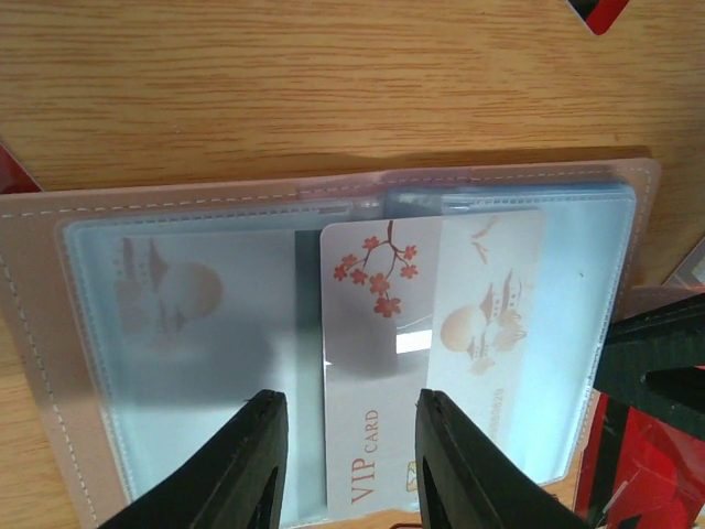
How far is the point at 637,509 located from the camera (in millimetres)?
186

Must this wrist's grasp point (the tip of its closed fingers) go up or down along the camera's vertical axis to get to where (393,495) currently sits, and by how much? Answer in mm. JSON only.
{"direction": "down", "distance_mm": 33}

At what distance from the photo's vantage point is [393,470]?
0.118 meters

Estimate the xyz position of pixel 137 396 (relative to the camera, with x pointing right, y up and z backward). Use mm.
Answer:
(-49, -31, -98)

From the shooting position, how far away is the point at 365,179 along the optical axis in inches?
3.83

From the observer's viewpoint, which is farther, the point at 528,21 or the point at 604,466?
the point at 604,466

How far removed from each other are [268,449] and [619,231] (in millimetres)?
102

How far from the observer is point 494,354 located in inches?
4.46

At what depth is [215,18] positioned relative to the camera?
0.080m

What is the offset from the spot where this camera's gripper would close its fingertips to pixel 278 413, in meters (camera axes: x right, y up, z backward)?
(-0.015, 0.002, 0.006)

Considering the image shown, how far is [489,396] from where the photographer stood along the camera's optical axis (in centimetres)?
11.9

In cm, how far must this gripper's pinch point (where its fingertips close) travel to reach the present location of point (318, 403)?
1.3

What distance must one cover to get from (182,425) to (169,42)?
8.3 centimetres

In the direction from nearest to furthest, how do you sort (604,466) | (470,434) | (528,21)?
(470,434), (528,21), (604,466)

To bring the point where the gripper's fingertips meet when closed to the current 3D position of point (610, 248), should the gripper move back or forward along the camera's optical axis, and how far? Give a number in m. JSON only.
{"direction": "forward", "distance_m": 0.019}

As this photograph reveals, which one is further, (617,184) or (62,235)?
(617,184)

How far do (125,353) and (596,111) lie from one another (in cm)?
12.7

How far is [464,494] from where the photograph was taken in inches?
2.53

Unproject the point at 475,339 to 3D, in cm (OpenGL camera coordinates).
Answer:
(3.2, -2.0, -11.0)

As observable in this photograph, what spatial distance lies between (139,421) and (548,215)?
10.9 cm

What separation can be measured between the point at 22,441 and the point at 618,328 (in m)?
0.159

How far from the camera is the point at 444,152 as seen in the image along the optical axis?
10.2cm

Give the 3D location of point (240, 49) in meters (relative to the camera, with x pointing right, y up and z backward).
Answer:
(-0.021, 0.041, -0.083)

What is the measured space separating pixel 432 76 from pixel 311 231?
44 millimetres

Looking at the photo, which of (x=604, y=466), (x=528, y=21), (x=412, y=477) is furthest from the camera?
(x=604, y=466)

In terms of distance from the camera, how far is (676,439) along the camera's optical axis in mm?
174
